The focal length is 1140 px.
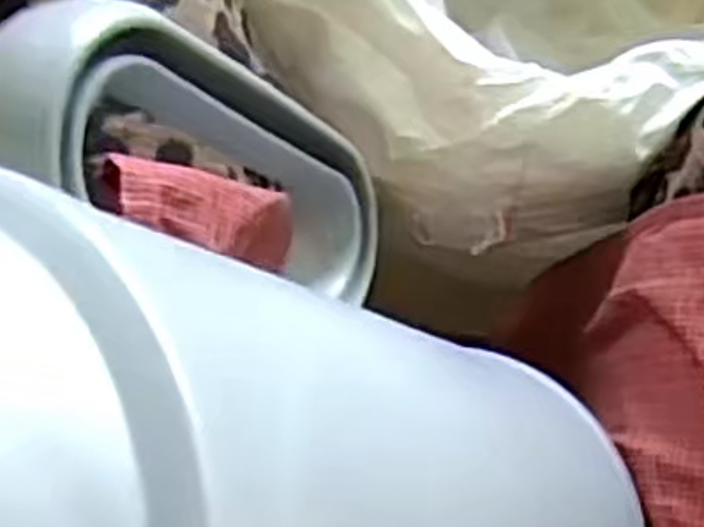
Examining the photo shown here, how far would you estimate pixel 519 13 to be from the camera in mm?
576

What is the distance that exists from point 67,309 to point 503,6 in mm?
437

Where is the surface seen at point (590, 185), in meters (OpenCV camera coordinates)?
(0.108, -0.035, 0.507)

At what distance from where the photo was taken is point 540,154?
1.606 ft

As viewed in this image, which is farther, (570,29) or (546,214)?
(570,29)

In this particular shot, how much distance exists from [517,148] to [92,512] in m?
0.352

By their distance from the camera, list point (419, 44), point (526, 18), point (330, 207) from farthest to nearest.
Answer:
point (526, 18) > point (419, 44) > point (330, 207)

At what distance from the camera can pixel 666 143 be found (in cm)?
49.3

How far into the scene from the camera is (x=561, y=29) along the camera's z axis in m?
0.589

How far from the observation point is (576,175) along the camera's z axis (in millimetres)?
500

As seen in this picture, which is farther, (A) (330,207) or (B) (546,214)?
(B) (546,214)

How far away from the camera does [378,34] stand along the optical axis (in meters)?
0.488

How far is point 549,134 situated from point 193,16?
0.529 ft

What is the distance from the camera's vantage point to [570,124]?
19.14 inches

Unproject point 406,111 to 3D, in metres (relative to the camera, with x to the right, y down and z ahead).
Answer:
(0.024, -0.067, 0.495)

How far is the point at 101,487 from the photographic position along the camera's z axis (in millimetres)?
163

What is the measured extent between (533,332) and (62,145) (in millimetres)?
356

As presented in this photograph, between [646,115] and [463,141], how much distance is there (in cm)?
8.4

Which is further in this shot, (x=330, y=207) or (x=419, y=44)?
(x=419, y=44)

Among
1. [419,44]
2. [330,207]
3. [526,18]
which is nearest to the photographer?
[330,207]

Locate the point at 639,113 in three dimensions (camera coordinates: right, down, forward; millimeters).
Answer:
(128, -67, 494)

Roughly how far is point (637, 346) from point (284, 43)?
0.208 metres

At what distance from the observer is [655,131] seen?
0.494 metres
